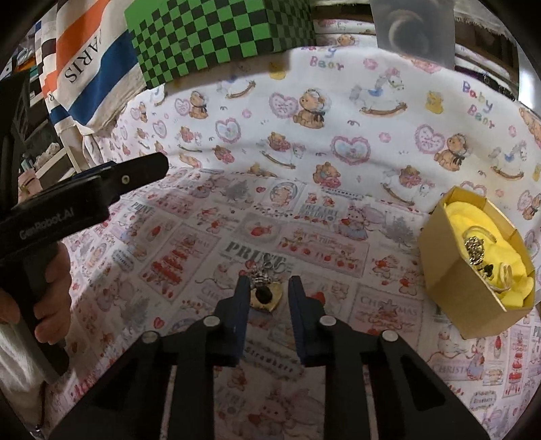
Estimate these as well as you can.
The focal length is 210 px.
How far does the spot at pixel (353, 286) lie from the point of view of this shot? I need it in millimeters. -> Somewhere near 131 mm.
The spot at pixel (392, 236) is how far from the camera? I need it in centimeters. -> Its depth is about 15.5 cm.
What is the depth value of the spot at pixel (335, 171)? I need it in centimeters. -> About 19.0 cm from the camera.
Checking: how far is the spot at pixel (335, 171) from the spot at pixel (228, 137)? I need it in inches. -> roughly 4.8 in
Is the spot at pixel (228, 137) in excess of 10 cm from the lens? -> Yes.
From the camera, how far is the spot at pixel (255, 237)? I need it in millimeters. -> Maybe 177 mm.
